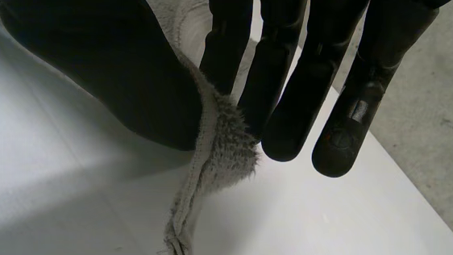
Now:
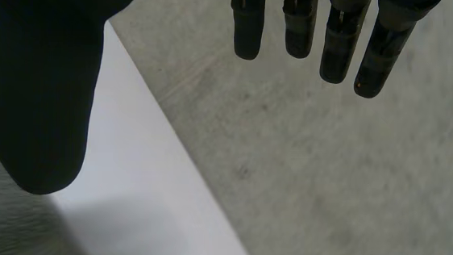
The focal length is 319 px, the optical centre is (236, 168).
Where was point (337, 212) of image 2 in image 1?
out of view
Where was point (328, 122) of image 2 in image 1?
out of view
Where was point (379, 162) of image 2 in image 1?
out of view
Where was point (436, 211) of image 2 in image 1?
out of view
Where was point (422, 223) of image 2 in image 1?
out of view
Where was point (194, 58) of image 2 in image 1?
out of view
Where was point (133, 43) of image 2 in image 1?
out of view
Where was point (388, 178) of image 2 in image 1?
out of view
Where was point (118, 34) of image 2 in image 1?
out of view
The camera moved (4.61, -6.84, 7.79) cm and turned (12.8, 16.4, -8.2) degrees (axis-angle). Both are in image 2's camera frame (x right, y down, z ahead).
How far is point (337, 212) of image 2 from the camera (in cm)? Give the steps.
In image 1: out of view, so can't triangulate
Depth ≈ 53.6 cm
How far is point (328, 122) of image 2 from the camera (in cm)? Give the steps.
In image 1: out of view, so can't triangulate
Depth ≈ 53.5 cm
